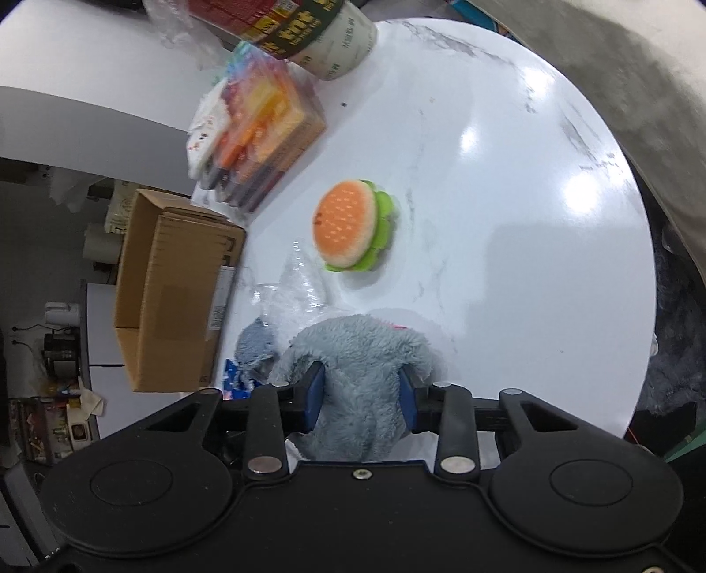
The depth at point <165, 378> is 30.3 cm.
Given the plush located at <362, 375> and point <221, 320>, the farther one from the lens is point <221, 320>.
Judging by eye, point <194, 364> is 32.4 cm from the camera.
Seen from the camera, of point <223, 285> and point <558, 191> the further one is point <223, 285>.
Comparing point <616, 399> with point <507, 227>, the object at greater depth is point <507, 227>.
distance from the plush located at <362, 375> to point <616, 399> is roughly 13.3 cm
The distance from point <165, 378> to point <558, 191> is 38.6 cm.
